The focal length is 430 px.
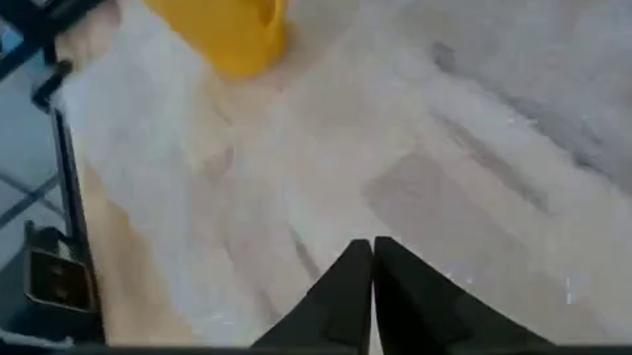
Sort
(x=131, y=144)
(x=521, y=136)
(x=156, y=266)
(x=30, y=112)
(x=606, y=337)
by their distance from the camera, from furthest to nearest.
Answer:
(x=30, y=112) > (x=131, y=144) > (x=156, y=266) > (x=521, y=136) > (x=606, y=337)

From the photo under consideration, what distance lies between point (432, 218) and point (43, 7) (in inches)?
23.48

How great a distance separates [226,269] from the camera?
25.1 cm

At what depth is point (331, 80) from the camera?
29.4 centimetres

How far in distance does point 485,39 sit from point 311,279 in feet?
0.567

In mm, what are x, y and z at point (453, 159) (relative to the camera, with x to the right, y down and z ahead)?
(72, -10, 220)

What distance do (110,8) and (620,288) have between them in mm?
589

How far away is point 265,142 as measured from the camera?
0.293 m

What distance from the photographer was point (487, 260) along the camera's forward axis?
186mm

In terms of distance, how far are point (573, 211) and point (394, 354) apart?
0.458 ft

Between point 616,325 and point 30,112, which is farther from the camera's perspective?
point 30,112

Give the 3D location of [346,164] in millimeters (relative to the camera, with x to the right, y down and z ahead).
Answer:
(18, -8, 251)

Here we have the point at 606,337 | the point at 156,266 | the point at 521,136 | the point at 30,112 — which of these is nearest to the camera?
the point at 606,337

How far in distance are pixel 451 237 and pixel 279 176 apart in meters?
0.116

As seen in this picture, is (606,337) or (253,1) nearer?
(606,337)

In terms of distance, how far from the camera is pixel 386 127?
251mm

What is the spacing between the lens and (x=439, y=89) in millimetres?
247

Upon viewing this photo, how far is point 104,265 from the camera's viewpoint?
11.87 inches

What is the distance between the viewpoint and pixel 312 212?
0.244 metres

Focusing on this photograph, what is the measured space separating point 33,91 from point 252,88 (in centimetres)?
31.9

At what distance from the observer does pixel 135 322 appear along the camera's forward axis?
26.2 centimetres

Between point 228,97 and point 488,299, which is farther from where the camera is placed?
point 228,97

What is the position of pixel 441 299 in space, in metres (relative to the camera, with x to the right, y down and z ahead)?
(0.021, 0.020, 0.069)
